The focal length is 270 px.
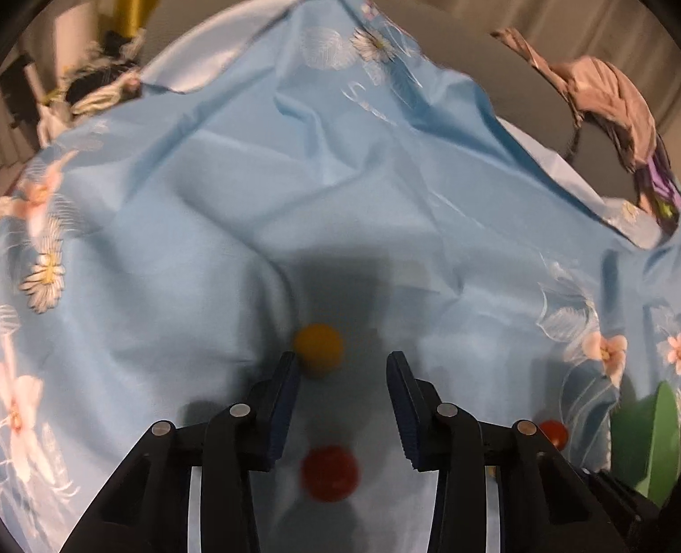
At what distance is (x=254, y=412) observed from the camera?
0.248 ft

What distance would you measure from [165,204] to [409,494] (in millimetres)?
216

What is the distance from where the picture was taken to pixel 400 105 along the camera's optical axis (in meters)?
0.310

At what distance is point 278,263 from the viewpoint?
134 mm

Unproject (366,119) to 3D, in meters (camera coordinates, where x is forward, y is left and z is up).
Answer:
(0.289, -0.031, 0.189)

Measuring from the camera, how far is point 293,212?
170 mm

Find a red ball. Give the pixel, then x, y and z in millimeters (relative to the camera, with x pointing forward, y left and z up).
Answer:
(330, 473), at (96, 5, -84)

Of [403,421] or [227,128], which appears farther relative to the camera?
[227,128]

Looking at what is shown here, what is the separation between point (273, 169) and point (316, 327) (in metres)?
0.140

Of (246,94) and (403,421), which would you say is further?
(246,94)

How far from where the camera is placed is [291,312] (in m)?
0.136

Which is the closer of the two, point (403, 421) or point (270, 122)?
point (403, 421)

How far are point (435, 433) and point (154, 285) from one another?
0.468 feet

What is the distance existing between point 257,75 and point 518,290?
1.146 ft

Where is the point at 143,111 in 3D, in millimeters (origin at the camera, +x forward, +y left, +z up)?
(220, 235, 201)

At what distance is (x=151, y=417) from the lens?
0.261 ft

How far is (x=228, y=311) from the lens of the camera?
0.368 ft

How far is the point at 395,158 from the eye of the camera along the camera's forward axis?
0.722 feet
